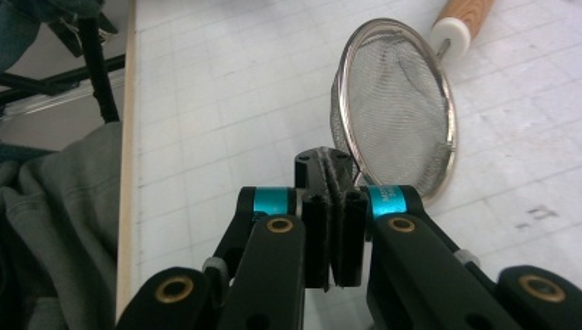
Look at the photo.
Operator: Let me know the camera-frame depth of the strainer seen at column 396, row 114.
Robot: 4.2 inches.
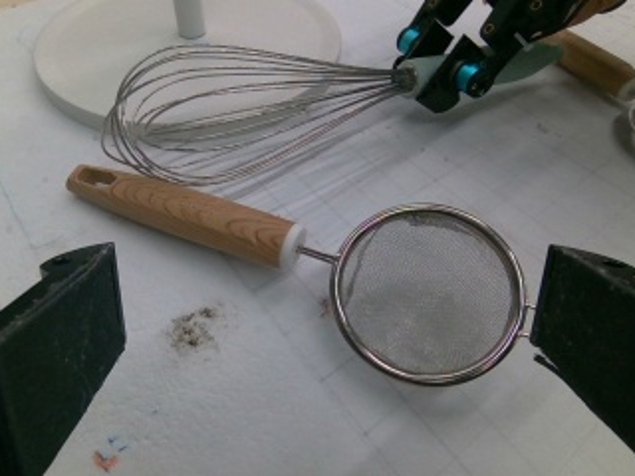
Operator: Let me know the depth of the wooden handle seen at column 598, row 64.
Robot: 11.6 inches.
